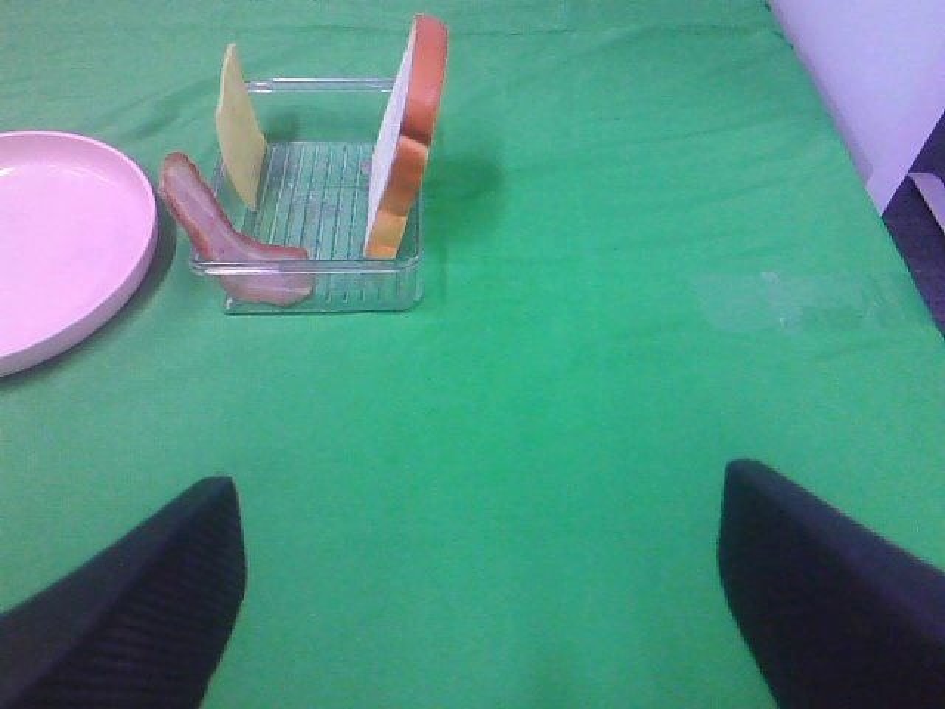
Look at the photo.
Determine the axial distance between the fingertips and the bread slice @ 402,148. Approximately 0.326m
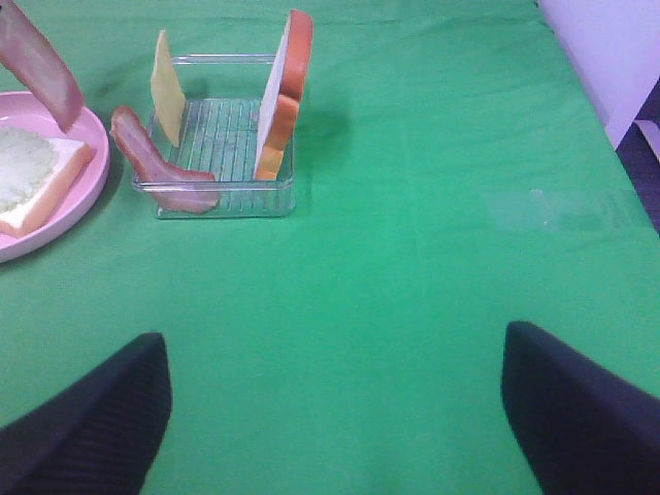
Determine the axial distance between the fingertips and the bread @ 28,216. Approximately 0.309m
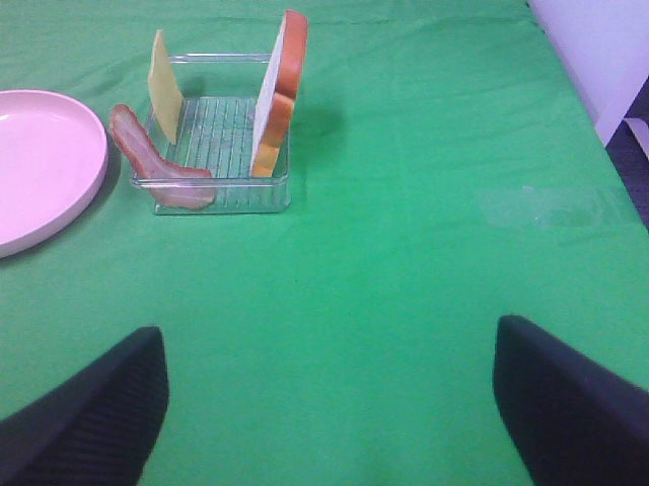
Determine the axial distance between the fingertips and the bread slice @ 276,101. Approximately 0.326m
